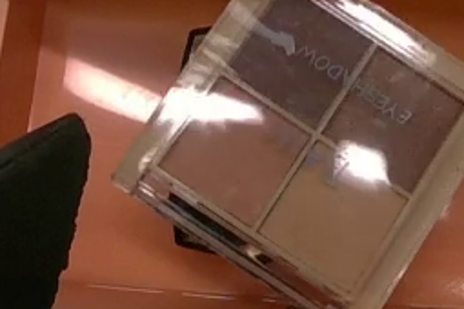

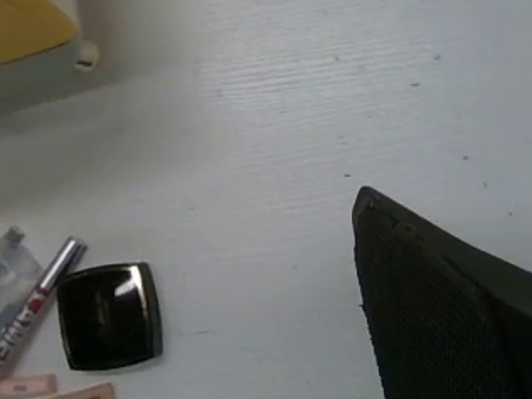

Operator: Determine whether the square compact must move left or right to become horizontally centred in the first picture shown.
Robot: Left.
